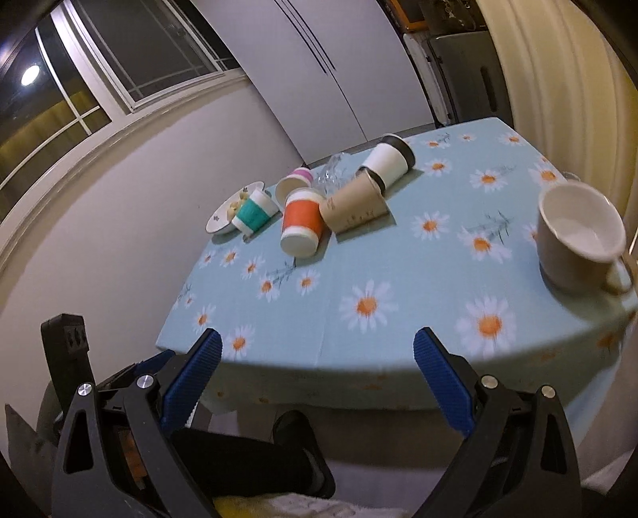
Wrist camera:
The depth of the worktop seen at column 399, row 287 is 25 centimetres.
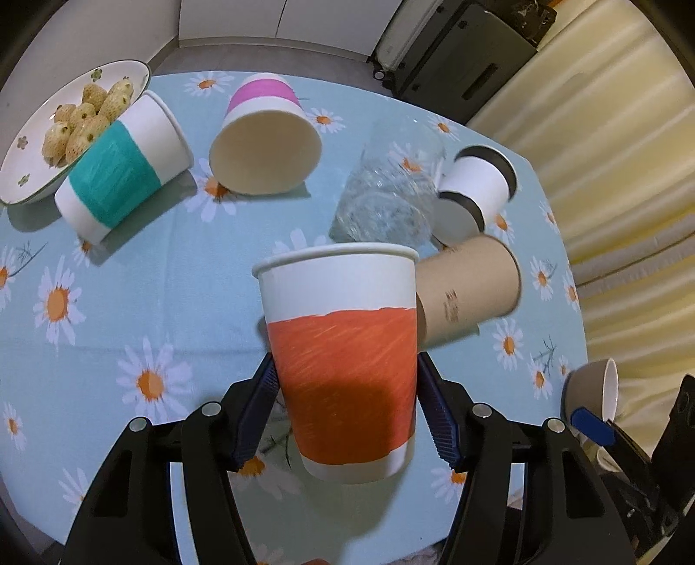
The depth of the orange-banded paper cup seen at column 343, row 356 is 8 centimetres.
